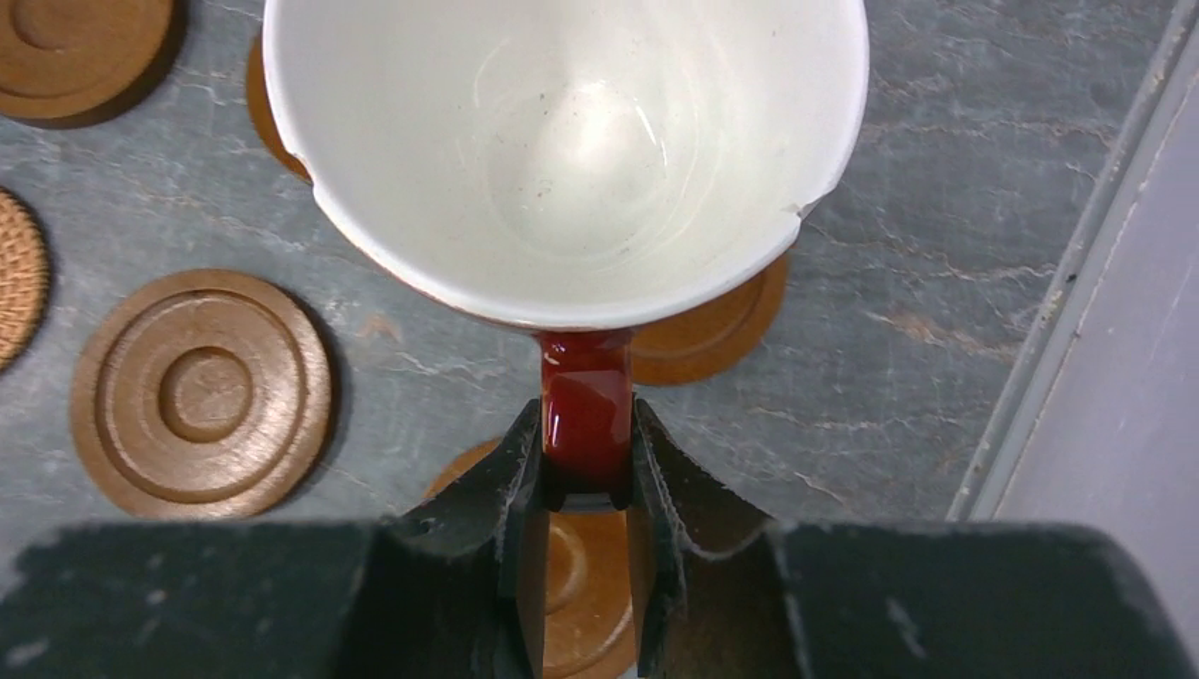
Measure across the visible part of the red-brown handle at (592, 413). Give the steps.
Actual size ~ 1.7 cm
Edge pixels: (542, 413), (631, 413)
Size in the image = 631 - 542 = 89 px
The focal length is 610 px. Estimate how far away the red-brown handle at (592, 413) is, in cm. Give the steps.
Distance = focal length * actual size / size in the image = 610 * 1.7 / 89 = 11.7 cm
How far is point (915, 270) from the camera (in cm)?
27.7
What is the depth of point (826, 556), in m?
0.033
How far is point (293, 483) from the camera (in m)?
0.253
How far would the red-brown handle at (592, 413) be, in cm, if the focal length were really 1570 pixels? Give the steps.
Distance = focal length * actual size / size in the image = 1570 * 1.7 / 89 = 30.0 cm
